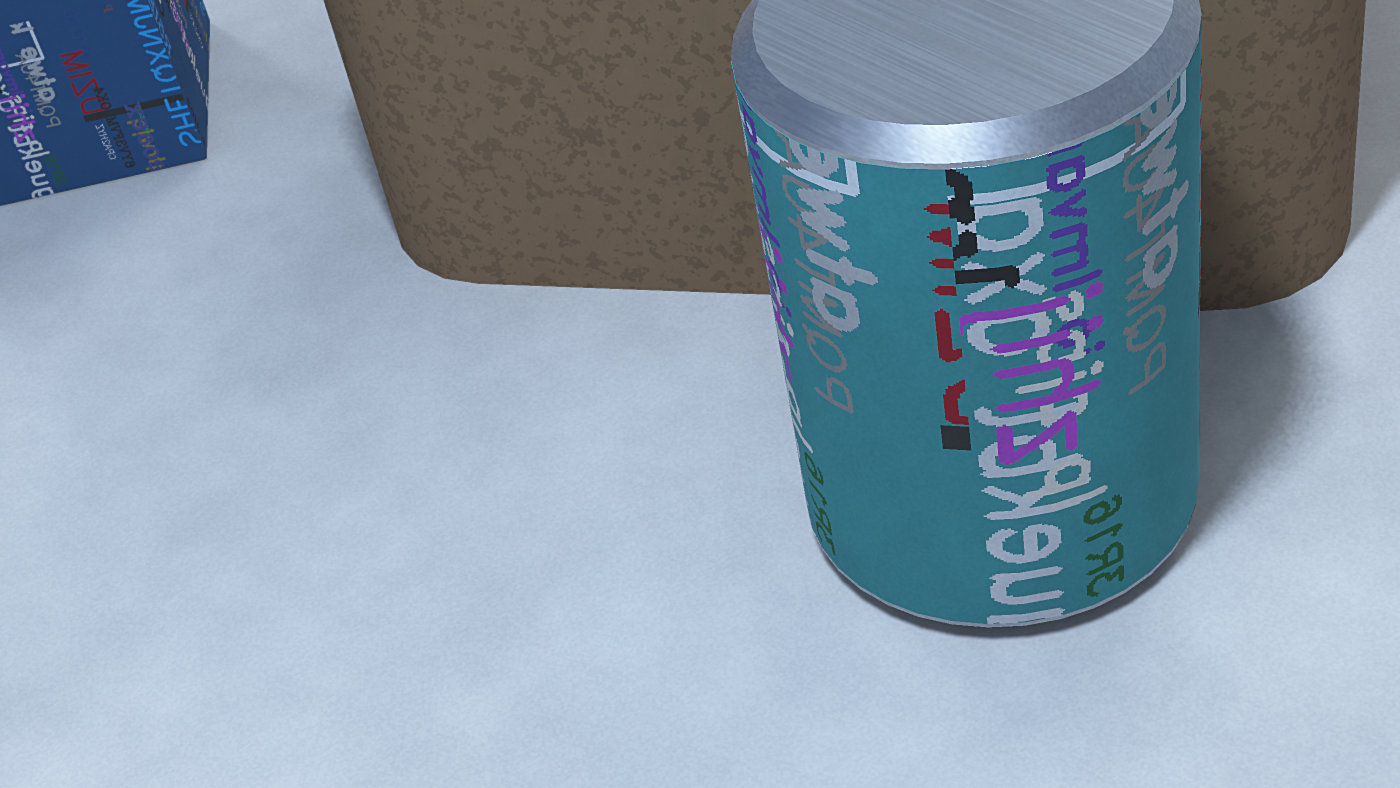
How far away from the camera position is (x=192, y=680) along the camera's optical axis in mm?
396

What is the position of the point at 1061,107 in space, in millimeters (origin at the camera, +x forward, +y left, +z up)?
(302, -53, 42)

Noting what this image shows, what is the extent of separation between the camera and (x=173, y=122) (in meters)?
0.522

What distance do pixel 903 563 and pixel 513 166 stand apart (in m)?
0.137

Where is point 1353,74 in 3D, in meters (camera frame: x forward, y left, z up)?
(0.405, -0.128, 0.062)

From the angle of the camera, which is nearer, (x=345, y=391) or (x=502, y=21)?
(x=502, y=21)

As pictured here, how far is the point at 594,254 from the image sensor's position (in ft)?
1.507

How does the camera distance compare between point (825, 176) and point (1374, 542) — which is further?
point (1374, 542)

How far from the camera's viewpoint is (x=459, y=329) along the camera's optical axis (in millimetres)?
463

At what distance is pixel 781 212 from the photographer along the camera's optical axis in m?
0.330

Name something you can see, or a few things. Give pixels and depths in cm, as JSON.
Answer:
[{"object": "can", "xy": [984, 288], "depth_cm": 31.8}]

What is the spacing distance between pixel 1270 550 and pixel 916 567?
6.7 cm

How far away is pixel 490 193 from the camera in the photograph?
455 millimetres

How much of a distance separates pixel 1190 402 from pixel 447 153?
0.174 meters

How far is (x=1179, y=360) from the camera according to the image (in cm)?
34.9

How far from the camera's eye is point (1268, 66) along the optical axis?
390mm

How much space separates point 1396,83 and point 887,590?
19.5cm
